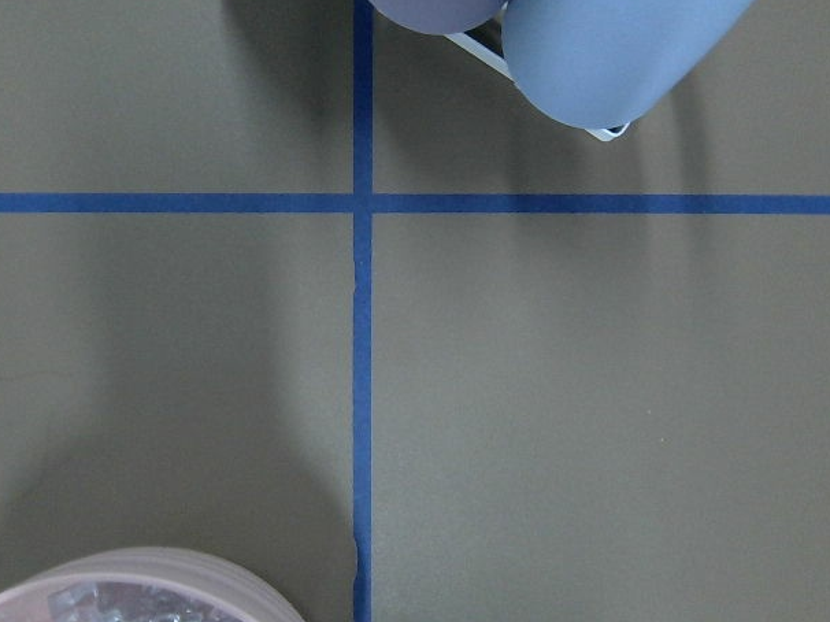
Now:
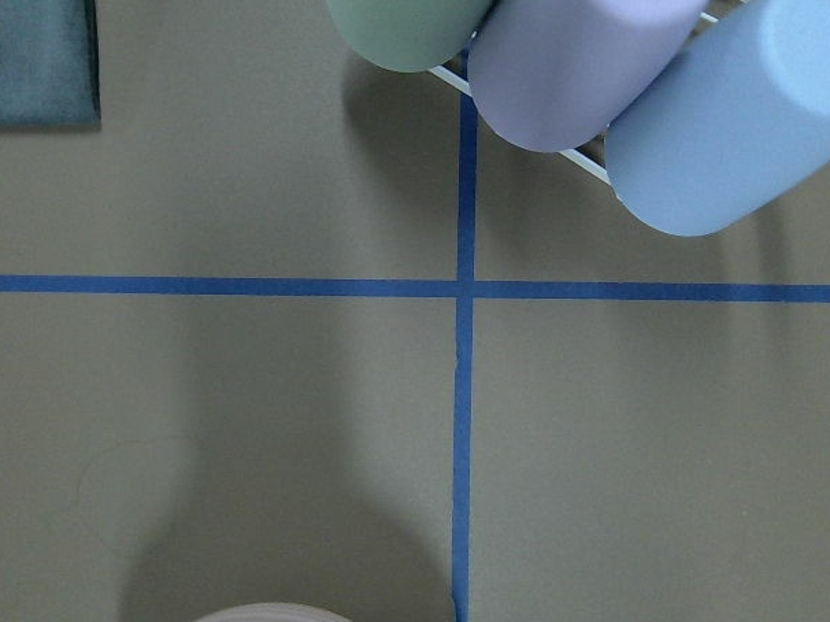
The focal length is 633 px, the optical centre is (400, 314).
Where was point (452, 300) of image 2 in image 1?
[349, 216]
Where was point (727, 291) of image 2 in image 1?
[645, 202]
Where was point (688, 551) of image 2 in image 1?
[603, 481]
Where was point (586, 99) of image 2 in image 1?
out of view
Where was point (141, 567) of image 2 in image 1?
[13, 515]
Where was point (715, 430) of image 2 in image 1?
[632, 353]
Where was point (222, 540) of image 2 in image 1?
[101, 483]
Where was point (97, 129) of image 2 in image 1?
out of view
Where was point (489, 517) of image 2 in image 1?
[392, 450]
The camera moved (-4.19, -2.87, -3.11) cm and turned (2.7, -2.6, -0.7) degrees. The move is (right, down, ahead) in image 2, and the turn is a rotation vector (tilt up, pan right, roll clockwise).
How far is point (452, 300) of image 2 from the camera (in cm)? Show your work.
Match in image 1: (349, 216)
Lens distortion: small
With the camera's turn undone = (349, 216) rotated by (-2.7, 2.6, 0.7) degrees = (379, 246)
Shift in x = 379 - 452 = -73 px
Pixels from centre = 379 - 400 = -21 px
Depth = (focal length * move right - pixels from centre * move ahead) / shift = (633 * (-4.19) - (-21) * (-3.11)) / (-73) = (-2652.27 - 65.31) / (-73) = -2717.58 / (-73) = 37.2 cm
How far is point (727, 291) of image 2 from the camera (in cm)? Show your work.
Match in image 1: (645, 202)
Lens distortion: small
With the camera's turn undone = (645, 202) rotated by (-2.7, 2.6, 0.7) degrees = (678, 234)
Shift in y = 234 - 291 = -57 px
Pixels from centre = 234 - 314 = -80 px
Depth = (focal length * move down - pixels from centre * move ahead) / shift = (633 * (-2.87) - (-80) * (-3.11)) / (-57) = (-1816.71 - 248.8) / (-57) = -2065.51 / (-57) = 36.2 cm
